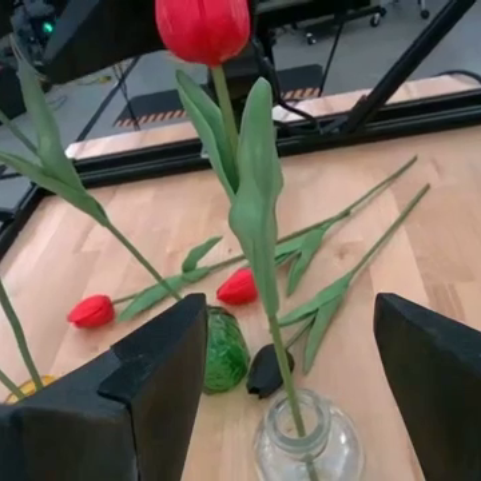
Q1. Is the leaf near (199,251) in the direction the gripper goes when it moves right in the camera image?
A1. No.

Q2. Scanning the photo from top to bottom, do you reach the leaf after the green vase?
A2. No.

